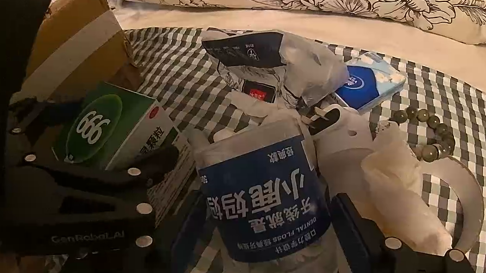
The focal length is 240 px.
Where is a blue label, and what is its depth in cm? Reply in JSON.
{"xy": [264, 195], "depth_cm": 9.6}
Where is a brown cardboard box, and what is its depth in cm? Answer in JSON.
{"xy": [81, 47], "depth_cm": 16.6}
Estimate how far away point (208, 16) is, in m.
0.349
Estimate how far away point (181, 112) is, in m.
0.230
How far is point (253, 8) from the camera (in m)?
0.341
